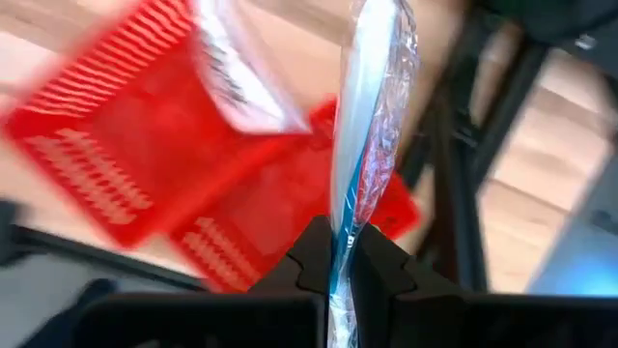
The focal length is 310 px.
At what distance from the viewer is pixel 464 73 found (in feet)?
0.795

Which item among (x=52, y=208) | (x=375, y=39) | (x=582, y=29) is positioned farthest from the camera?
(x=52, y=208)

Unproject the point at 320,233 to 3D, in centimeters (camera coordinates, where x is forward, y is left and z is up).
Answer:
(9.0, -0.3, -1.7)

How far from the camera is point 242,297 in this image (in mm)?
36

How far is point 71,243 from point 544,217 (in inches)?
17.13

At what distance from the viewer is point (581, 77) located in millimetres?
272

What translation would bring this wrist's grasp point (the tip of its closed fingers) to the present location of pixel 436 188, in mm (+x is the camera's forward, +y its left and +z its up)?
(96, -73, 10)

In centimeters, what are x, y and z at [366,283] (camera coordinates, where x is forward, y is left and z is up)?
(7.6, -1.4, -2.6)

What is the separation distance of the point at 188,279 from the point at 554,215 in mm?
356

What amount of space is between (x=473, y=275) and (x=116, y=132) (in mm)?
267

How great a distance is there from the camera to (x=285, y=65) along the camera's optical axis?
0.819 ft

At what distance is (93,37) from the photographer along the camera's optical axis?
231mm

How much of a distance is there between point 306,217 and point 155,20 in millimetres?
186

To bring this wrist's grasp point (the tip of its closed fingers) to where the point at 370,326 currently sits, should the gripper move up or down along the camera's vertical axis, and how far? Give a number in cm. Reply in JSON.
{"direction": "down", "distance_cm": 1.7}

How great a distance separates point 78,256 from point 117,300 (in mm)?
302

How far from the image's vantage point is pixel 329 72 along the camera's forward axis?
0.254 metres

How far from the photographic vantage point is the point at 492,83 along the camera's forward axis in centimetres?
25.9

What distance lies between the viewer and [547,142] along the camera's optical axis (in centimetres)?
28.4

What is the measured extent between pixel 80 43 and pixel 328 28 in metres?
0.187

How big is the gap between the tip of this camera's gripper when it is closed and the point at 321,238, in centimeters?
2.5

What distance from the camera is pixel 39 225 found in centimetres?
25.9

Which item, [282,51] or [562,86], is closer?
[282,51]

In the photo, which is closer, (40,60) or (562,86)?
(40,60)

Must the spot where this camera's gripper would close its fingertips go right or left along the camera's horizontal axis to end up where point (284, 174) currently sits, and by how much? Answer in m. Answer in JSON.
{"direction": "left", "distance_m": 0.031}

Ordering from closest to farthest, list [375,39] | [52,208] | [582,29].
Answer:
[375,39], [582,29], [52,208]

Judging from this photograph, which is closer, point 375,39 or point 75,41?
point 375,39

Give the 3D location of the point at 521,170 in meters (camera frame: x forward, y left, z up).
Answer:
(0.289, -0.198, 0.004)
